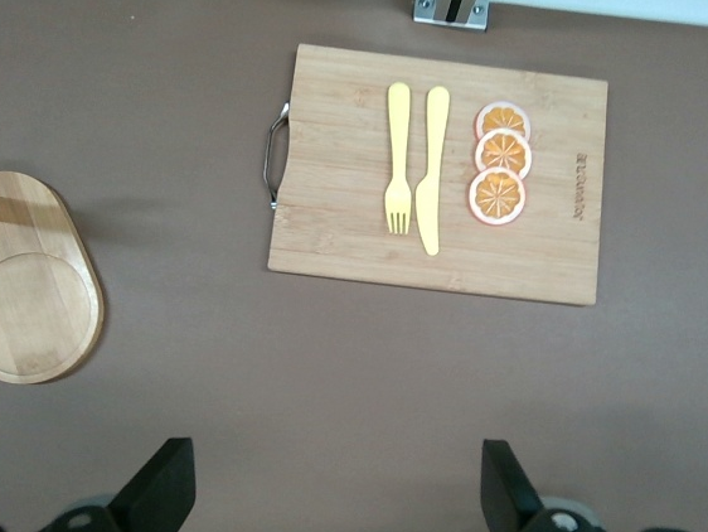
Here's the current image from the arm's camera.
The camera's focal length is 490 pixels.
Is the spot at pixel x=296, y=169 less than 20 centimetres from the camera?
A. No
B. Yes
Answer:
A. No
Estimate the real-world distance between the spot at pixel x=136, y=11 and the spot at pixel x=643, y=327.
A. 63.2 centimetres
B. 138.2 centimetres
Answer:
A. 63.2 centimetres
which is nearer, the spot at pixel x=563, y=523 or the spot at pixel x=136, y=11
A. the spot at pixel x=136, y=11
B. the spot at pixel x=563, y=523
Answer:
B. the spot at pixel x=563, y=523
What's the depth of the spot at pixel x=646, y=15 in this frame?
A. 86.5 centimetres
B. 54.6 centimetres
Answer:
B. 54.6 centimetres
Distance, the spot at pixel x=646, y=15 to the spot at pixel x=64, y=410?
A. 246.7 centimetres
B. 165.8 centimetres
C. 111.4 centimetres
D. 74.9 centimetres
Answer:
D. 74.9 centimetres
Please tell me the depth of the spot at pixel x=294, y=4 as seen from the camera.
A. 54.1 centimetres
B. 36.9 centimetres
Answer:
A. 54.1 centimetres
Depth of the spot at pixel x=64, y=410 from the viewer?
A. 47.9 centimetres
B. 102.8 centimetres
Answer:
A. 47.9 centimetres
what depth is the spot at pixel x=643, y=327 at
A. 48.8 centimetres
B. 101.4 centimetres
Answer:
A. 48.8 centimetres
